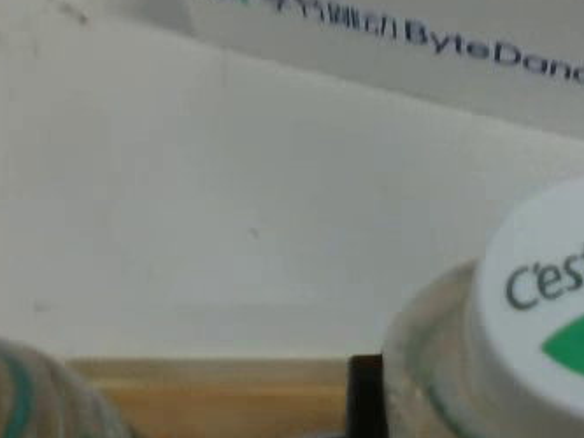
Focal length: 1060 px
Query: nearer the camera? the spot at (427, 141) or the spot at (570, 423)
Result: the spot at (570, 423)
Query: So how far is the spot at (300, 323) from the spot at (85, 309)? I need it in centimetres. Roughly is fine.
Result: roughly 7 centimeters
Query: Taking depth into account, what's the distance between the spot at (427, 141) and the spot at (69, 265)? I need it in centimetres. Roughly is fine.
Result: roughly 13 centimeters
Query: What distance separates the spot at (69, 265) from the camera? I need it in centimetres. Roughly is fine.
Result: roughly 37 centimeters
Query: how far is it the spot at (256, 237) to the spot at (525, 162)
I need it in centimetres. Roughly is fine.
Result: roughly 10 centimeters
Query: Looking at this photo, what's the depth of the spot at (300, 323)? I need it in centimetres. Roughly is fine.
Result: roughly 35 centimeters
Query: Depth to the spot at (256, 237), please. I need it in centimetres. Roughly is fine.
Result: roughly 37 centimeters
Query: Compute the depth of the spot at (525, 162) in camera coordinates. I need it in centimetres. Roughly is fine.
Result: roughly 37 centimeters
